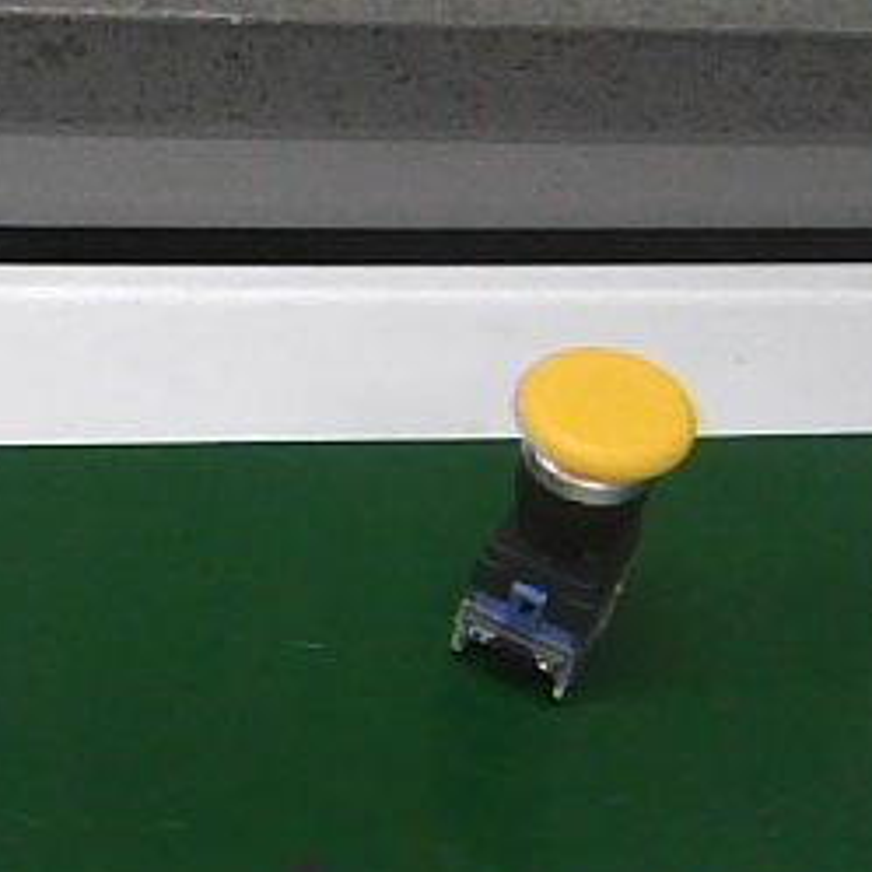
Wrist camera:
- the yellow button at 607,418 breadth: 4 centimeters.
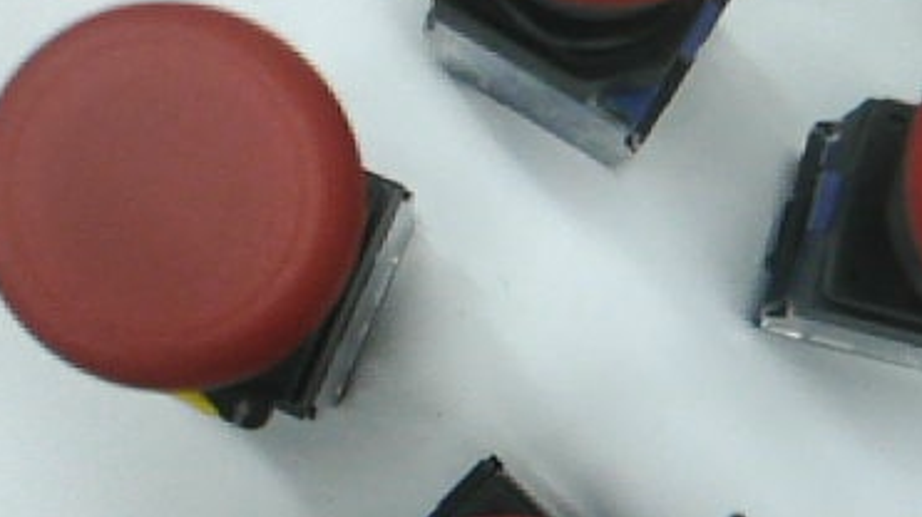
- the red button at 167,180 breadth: 4 centimeters.
